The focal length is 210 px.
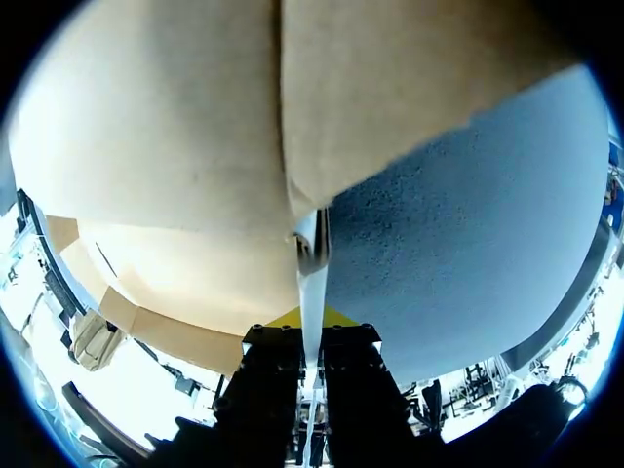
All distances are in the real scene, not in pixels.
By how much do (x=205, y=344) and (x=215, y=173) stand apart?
5.37 inches

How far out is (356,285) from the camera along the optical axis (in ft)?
0.365

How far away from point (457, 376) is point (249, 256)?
334.1 cm

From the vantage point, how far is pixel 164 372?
2345mm

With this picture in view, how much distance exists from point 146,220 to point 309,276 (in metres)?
0.103

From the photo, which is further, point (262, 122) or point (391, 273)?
point (391, 273)

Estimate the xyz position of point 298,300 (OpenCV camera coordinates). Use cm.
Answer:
(-0.9, 3.8, 11.4)

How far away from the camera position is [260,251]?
3.85 inches

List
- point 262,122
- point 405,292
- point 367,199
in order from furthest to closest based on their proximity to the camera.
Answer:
point 405,292 > point 367,199 > point 262,122

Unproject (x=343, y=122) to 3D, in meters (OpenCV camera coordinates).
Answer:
(0.010, -0.040, 0.064)

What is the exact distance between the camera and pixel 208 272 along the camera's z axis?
0.109m

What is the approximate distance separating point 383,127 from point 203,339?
184 mm

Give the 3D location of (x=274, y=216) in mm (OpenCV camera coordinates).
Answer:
(-17, -7, 85)

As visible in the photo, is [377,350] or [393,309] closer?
[377,350]

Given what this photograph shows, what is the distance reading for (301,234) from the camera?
0.075 meters

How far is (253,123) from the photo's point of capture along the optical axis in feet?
0.214

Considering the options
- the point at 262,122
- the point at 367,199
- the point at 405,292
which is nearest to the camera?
the point at 262,122

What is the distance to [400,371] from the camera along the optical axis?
180 mm

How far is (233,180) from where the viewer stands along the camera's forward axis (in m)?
0.076

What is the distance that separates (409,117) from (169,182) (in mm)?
107

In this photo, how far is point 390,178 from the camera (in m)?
0.080

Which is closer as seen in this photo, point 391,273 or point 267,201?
point 267,201

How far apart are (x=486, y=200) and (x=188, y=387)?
4571 millimetres
